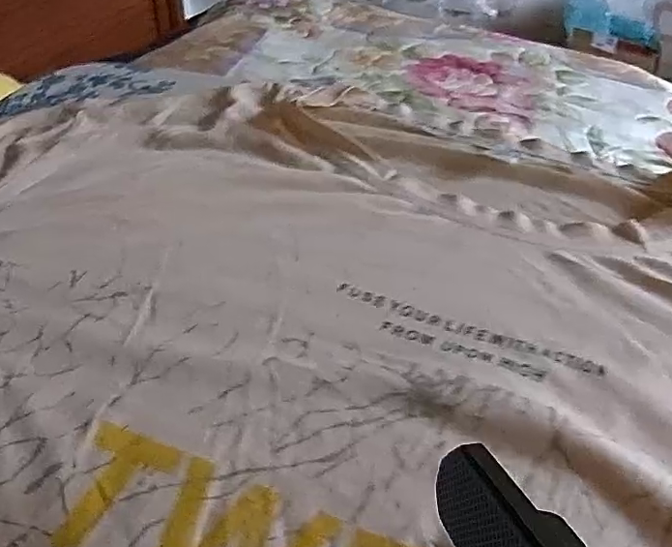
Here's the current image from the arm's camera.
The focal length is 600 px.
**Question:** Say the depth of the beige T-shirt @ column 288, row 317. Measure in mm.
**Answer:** 250 mm or so.

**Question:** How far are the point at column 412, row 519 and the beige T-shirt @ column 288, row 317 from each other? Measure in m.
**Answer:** 0.101 m or so.

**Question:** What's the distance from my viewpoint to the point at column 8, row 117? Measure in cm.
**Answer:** It's roughly 39.0 cm from the lens.

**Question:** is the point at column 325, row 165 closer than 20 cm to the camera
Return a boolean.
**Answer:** false

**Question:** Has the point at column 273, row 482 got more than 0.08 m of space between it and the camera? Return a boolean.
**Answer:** true

